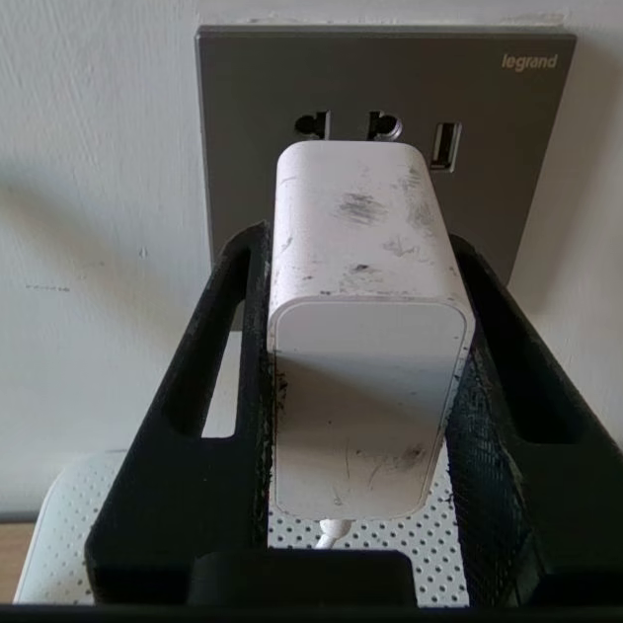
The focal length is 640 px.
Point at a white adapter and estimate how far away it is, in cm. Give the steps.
Pixel: (368, 307)
Endpoints: (268, 335), (470, 342)
Apparent size = sqrt((470 - 268)^2 + (342 - 335)^2) = 202 px
Real size: about 3.0 cm
Depth = focal length * real size / apparent size = 640 * 3.0 / 202 = 9.5 cm
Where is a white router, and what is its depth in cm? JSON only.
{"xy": [72, 525], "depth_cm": 20.8}
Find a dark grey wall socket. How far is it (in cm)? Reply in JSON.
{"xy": [383, 100], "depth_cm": 14.9}
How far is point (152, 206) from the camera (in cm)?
17.2
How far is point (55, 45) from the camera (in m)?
0.146
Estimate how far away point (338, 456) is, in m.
0.112
